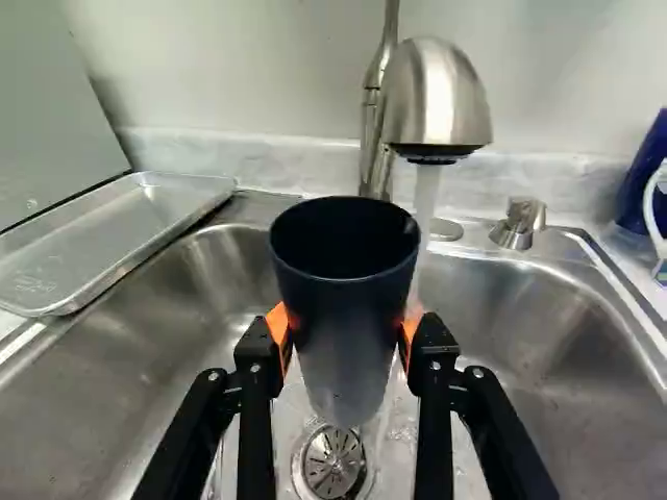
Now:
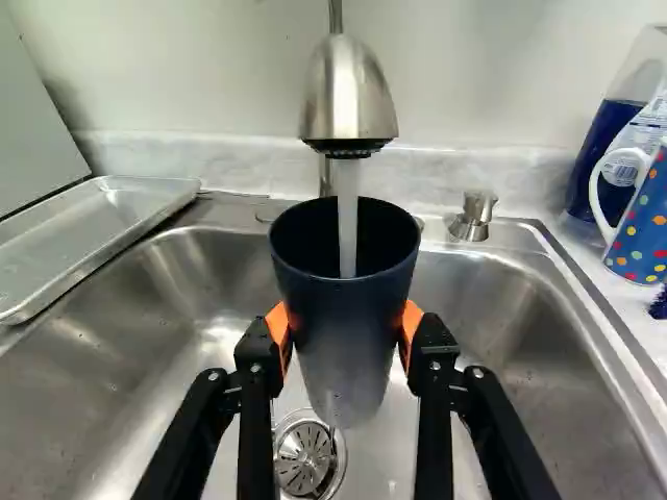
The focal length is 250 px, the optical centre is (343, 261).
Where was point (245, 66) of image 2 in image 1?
[287, 66]
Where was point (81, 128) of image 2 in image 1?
[123, 124]
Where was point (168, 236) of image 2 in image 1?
[207, 233]
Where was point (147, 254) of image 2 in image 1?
[188, 250]
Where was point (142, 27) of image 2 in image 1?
[187, 26]
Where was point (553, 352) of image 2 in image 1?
[604, 369]
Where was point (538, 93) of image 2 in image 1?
[588, 98]
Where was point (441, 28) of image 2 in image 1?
[491, 30]
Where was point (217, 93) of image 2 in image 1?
[257, 93]
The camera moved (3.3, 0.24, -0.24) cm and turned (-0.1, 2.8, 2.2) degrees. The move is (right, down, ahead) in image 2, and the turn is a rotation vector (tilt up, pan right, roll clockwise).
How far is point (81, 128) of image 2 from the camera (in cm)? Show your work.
Match in image 1: (123, 124)
Lens distortion: too large to triangulate
Depth by eye ≈ 47.5 cm
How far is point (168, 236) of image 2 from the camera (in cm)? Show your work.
Match in image 1: (207, 233)
Lens distortion: small
Without the rotation = (207, 233) rotated by (0.1, -2.8, -2.2) degrees = (190, 237)
Parallax in x = 190 − 168 = 22 px
Pixels from centre = 190 − 343 = -153 px
Depth = (focal length × move right − pixels from centre × move ahead) / parallax = (250 × 3.3 − (-153) × (-0.24)) / 22 = (825 − 36.72) / 22 = 788.28 / 22 = 35.8 cm
